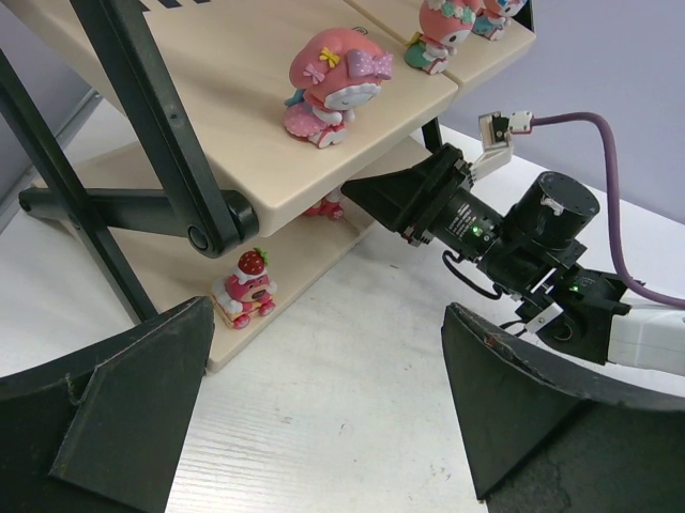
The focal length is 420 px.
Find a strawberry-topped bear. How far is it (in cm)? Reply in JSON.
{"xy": [243, 294], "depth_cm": 34.7}
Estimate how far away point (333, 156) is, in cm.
21.9
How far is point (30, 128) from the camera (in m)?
0.24
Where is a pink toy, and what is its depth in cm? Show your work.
Position in the image: (338, 72)
Edges: (291, 134), (366, 37)
Size in the image = √((366 − 291)² + (134 − 37)²) = 123 px
Real size ≈ 5.5 cm
Distance = focal length × real size ÷ size in the image = 420 × 5.5 ÷ 123 = 18.8 cm
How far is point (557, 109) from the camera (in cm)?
74.0
